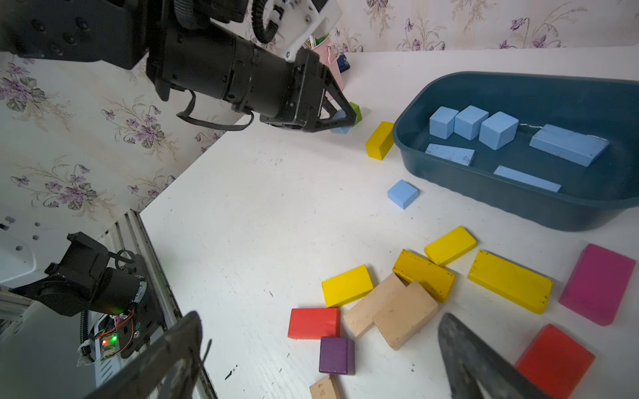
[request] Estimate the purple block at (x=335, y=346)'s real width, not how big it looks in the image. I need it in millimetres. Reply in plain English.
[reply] Something like 35 mm.
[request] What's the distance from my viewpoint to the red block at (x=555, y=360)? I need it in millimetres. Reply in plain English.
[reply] Close to 180 mm.
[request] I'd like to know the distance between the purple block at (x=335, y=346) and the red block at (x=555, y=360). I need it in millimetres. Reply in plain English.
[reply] That's roughly 182 mm.
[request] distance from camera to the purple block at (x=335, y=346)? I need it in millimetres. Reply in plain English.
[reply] Its depth is about 229 mm.
